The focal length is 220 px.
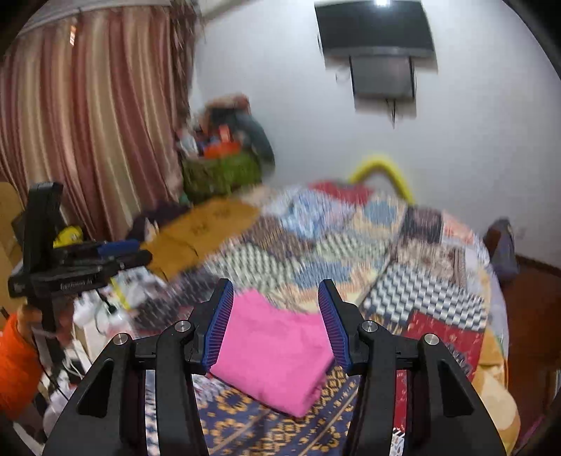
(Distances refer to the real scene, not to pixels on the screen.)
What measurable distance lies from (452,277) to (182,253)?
2.563 feet

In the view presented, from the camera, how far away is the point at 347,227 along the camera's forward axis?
0.639 meters

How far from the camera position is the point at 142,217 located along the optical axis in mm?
976

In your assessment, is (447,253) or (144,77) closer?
(447,253)

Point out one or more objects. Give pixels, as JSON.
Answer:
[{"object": "striped curtain", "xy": [87, 122]}]

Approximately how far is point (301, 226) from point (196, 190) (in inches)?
52.27

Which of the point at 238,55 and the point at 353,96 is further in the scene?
the point at 238,55

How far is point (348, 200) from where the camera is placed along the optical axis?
740 mm

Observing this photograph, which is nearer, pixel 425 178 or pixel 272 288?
pixel 272 288

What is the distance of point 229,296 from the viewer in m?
0.109

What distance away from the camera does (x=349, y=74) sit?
1064 mm

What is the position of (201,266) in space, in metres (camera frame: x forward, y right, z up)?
(0.563, -0.199, -0.091)

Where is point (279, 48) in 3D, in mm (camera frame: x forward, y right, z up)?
(1177, 40, 1371)

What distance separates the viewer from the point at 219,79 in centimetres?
157.8

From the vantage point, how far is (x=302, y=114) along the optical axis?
4.603ft

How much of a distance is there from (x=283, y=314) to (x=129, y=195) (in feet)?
5.137

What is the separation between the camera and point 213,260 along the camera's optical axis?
1.950ft

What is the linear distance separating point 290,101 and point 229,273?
4.578 ft
